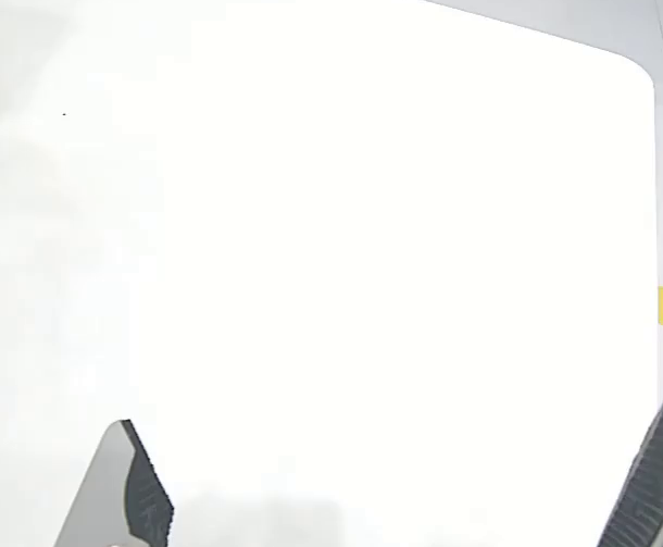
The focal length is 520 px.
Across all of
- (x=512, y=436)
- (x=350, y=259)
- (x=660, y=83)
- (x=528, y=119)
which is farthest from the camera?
(x=660, y=83)

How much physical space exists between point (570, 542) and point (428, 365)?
10.3 centimetres

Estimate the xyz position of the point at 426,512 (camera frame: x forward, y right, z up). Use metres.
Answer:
(0.213, 0.039, -0.105)

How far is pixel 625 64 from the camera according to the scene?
0.404 metres

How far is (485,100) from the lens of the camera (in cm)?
37.2

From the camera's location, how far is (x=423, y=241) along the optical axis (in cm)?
29.9

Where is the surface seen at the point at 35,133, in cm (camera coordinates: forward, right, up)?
(35.1, -17.3, 7.9)

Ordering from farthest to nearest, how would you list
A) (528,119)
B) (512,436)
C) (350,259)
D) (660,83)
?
(660,83) → (528,119) → (350,259) → (512,436)

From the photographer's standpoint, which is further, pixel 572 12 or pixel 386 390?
pixel 572 12

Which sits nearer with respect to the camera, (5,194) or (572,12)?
(5,194)

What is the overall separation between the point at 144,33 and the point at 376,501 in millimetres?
352

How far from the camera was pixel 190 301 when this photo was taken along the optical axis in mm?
280

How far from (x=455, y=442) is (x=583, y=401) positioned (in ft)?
0.226

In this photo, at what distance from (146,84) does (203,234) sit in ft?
0.428

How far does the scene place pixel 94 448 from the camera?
0.783 ft

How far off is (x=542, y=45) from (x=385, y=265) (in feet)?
0.822

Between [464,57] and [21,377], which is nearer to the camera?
[21,377]

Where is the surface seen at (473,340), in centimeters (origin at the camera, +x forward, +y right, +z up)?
(26.1, 7.0, -3.6)

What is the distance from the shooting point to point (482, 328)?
0.869 ft

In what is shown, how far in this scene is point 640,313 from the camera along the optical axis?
10.54 inches

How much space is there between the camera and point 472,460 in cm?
22.5

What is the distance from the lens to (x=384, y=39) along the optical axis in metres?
0.409

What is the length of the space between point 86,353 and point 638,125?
37.2 cm
